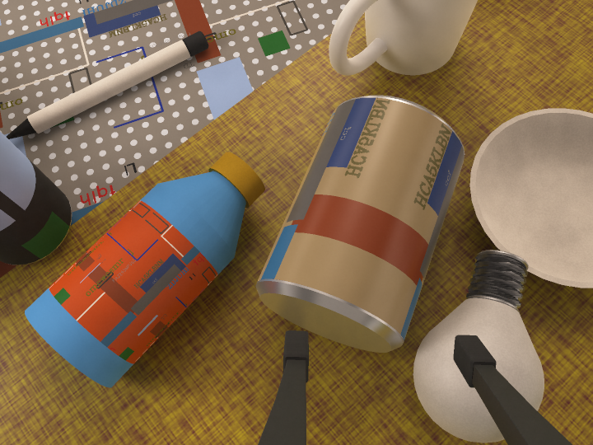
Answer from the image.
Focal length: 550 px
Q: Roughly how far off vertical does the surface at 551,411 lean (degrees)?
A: 90
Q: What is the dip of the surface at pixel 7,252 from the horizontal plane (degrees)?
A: 90
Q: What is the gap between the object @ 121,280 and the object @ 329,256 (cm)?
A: 2
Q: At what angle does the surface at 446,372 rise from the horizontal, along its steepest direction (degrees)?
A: 38
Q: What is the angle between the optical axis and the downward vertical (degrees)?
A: 23
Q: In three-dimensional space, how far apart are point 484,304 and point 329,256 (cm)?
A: 8
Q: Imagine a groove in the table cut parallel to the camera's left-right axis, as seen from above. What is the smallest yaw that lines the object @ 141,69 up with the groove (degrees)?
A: 31
